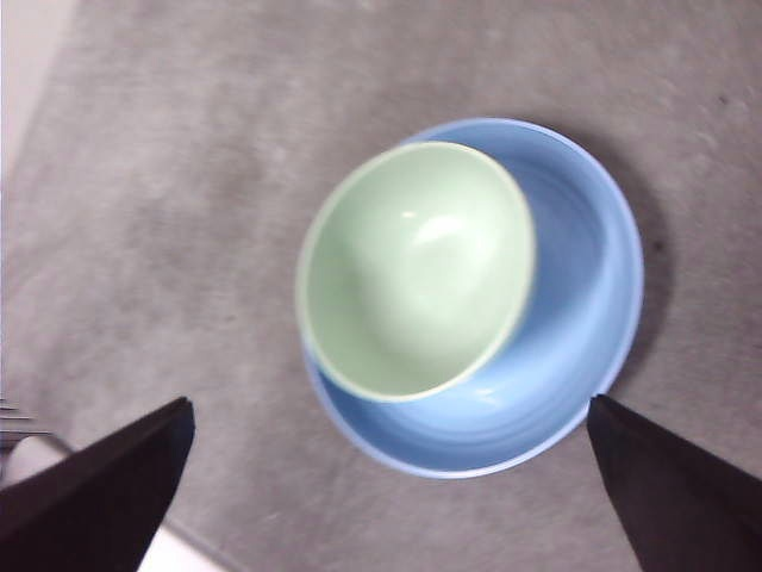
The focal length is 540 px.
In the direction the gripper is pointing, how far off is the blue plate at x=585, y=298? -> around 6.0 in
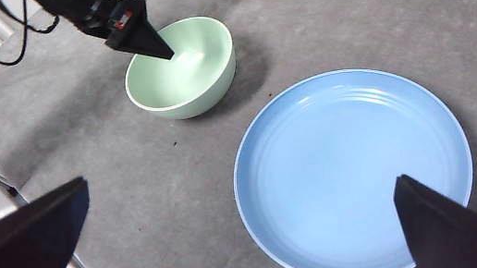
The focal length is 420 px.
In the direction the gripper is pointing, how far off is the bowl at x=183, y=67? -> around 16.0 in
